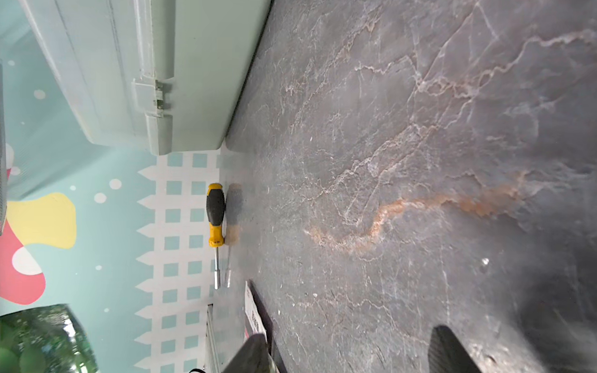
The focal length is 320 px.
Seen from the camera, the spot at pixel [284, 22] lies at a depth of 30.4 centimetres.
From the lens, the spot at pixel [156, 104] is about 45.0 centimetres away.
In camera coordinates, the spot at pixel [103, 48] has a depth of 39.0 centimetres.
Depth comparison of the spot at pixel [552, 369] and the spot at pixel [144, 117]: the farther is the spot at pixel [144, 117].
